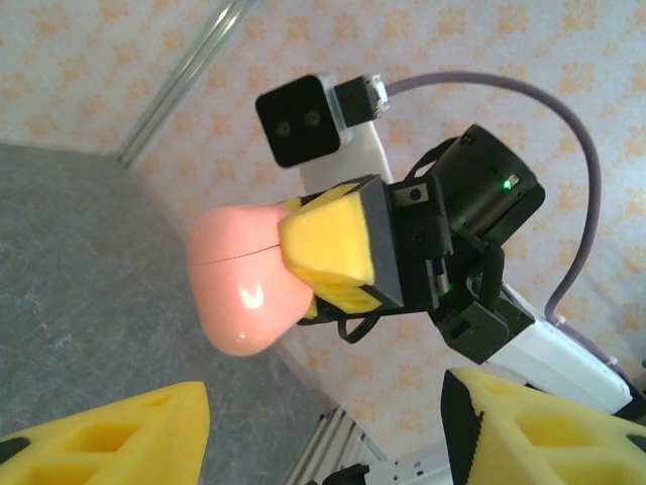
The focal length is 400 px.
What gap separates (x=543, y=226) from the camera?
2.221 ft

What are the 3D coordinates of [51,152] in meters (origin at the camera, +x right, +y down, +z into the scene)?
(-0.494, -0.169, 0.729)

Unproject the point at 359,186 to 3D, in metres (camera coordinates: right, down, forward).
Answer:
(0.016, -0.022, 0.156)

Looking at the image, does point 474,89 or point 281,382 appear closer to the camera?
point 474,89

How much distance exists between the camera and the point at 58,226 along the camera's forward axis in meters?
0.61

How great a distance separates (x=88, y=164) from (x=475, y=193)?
780 millimetres

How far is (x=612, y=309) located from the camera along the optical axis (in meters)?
0.66

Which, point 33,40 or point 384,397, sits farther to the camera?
point 384,397

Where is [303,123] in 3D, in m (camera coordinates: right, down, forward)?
(-0.008, -0.062, 0.206)

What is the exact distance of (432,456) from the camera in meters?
0.46

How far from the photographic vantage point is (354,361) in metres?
0.81

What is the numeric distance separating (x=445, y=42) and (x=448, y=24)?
30mm

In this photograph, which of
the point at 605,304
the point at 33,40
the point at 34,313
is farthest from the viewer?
the point at 605,304

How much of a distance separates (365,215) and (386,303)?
1.54 inches

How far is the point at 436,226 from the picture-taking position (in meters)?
0.19

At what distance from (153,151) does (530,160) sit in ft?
2.52

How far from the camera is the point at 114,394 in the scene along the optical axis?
19.31 inches

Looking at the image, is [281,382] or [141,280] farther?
[281,382]

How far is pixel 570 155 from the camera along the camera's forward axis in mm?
650

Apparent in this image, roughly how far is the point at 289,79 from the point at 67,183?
45.1cm

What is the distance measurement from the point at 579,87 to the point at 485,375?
724 millimetres

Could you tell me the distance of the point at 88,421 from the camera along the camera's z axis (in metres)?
0.07

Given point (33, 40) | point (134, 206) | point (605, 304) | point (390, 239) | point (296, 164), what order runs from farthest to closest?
point (134, 206) > point (605, 304) > point (33, 40) > point (296, 164) > point (390, 239)
